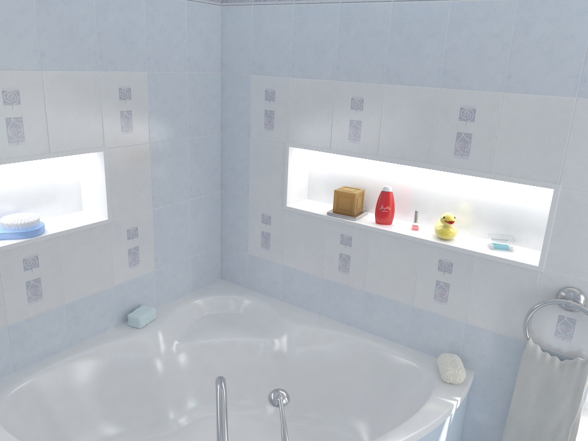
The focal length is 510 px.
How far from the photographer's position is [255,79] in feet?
8.67

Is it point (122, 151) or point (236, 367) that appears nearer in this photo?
point (122, 151)

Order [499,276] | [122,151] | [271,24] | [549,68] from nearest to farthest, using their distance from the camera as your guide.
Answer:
1. [549,68]
2. [499,276]
3. [122,151]
4. [271,24]

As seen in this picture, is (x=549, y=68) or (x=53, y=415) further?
(x=53, y=415)

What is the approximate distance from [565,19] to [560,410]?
4.90 ft

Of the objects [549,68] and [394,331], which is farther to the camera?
[394,331]

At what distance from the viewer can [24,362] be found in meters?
2.16

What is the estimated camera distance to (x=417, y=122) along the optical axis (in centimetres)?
219

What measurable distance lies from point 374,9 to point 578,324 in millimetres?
1536

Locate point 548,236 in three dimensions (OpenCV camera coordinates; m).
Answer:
(0.99, 0.06, 1.98)

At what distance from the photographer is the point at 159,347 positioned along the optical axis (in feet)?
8.16

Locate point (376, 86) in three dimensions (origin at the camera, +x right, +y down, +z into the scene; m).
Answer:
(0.37, -0.60, 2.26)

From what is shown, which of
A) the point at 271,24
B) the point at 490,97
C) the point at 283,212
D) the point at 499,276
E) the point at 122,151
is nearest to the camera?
the point at 490,97

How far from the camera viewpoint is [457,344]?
7.59ft

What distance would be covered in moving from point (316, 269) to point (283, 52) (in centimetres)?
111

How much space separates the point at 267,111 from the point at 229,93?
27 cm

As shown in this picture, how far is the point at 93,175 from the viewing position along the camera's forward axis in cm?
234

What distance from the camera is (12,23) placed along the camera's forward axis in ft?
6.06

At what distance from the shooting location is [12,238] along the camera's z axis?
2.05 m

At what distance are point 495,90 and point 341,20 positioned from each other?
29.8 inches

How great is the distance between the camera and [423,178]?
243 cm

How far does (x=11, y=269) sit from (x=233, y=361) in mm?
1146

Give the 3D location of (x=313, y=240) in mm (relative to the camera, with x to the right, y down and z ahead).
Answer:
(103, 106, 2654)
